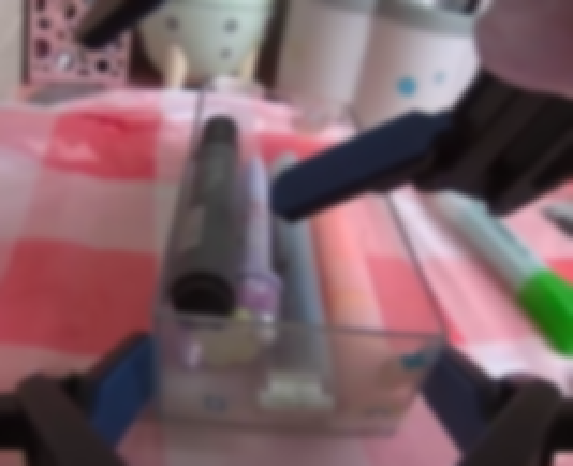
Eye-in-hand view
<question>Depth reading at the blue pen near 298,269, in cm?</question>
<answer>19.2</answer>
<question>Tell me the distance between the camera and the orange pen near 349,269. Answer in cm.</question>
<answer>19.7</answer>
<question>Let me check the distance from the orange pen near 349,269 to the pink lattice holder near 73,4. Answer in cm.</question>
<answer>24.4</answer>
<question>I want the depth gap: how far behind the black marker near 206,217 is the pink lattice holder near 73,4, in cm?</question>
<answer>12.9</answer>
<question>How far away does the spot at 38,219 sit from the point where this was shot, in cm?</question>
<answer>20.3</answer>
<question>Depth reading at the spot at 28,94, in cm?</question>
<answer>31.2</answer>
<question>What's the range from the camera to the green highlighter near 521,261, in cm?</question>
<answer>23.0</answer>
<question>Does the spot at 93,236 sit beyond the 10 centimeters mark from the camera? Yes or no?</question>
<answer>yes</answer>
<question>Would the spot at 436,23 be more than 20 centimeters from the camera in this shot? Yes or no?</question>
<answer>yes</answer>
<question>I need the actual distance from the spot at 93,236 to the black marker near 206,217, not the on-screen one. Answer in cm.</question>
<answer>6.0</answer>
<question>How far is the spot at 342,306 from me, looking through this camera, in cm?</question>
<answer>17.9</answer>
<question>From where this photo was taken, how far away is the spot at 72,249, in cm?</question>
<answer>19.6</answer>
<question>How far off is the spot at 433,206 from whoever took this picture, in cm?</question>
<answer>28.3</answer>
